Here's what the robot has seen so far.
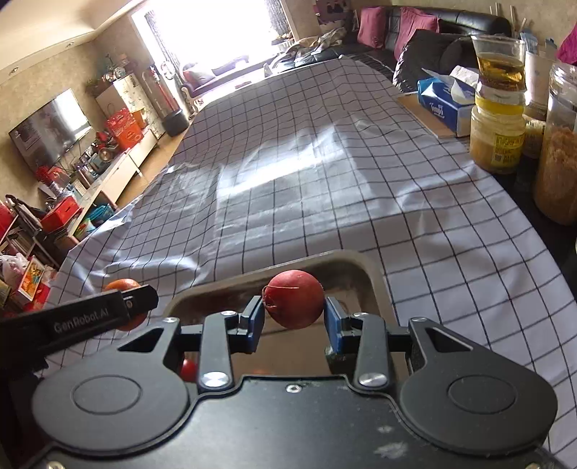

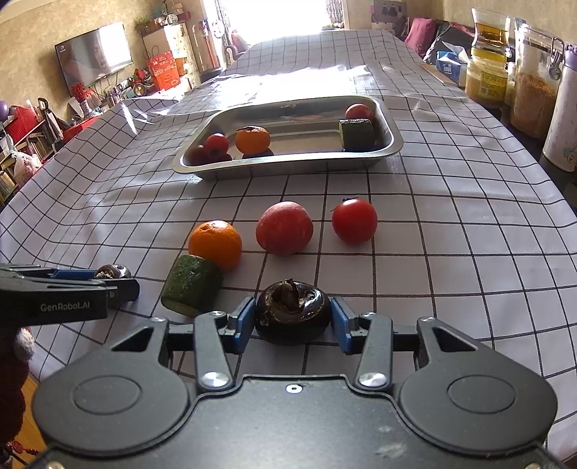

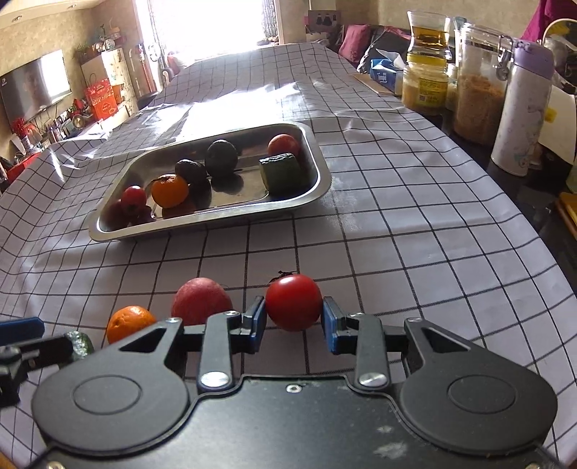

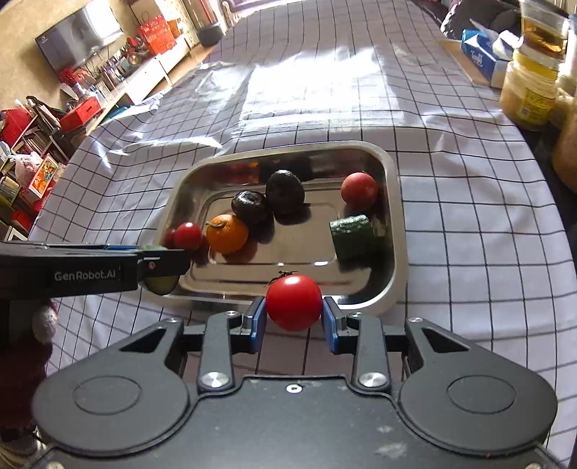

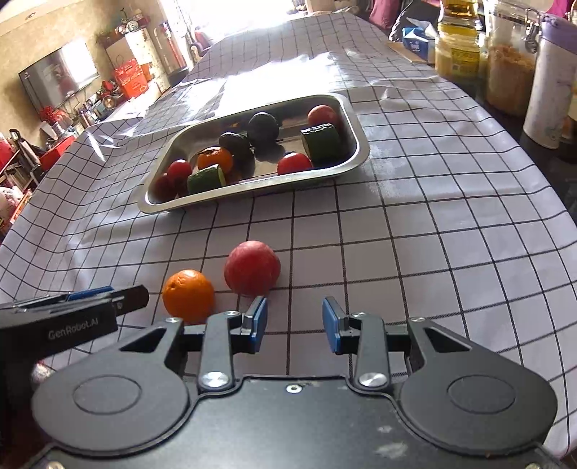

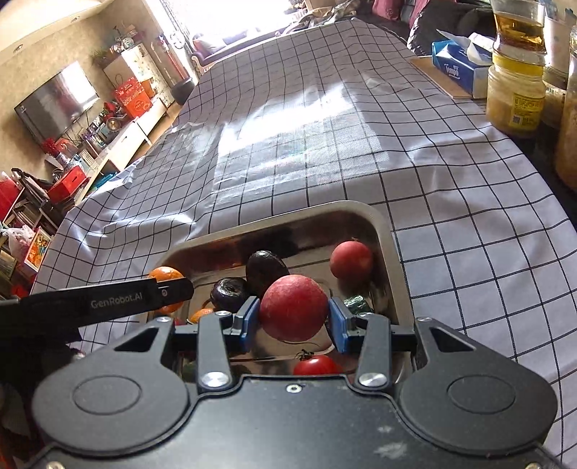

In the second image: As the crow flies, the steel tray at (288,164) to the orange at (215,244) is 0.12 meters.
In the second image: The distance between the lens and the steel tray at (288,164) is 0.26 meters.
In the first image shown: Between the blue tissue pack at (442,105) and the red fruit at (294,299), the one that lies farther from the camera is the blue tissue pack.
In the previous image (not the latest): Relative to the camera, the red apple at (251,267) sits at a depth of 0.18 meters.
